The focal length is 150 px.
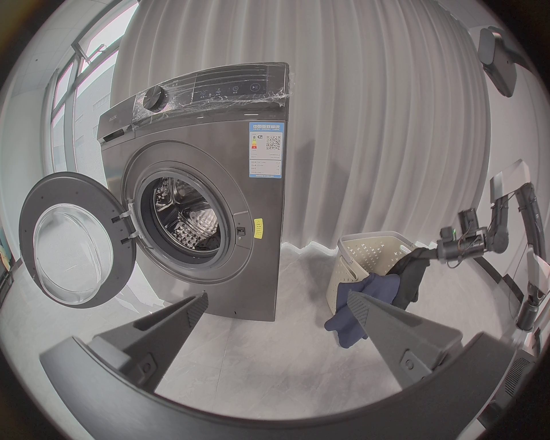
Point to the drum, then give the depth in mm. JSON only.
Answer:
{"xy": [186, 217], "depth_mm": 711}

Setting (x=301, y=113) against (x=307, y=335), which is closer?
(x=307, y=335)

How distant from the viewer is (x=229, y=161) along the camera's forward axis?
0.945 feet

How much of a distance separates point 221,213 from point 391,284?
51.6 centimetres

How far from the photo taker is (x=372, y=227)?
0.954m

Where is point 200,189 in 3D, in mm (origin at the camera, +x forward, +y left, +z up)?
(321, 173, 69)

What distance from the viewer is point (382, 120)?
635mm

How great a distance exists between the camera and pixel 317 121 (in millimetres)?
665

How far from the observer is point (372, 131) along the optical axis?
703 millimetres

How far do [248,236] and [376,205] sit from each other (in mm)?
910

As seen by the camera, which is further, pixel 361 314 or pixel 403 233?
pixel 403 233

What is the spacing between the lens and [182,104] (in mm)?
225

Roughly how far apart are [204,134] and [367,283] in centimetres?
56.2

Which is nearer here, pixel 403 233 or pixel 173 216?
pixel 173 216

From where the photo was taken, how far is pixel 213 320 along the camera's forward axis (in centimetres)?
56.0

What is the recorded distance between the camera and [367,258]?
0.665 metres

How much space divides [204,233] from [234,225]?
0.437m

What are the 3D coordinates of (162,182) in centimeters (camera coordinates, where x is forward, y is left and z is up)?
(38.6, 35.0, 11.6)
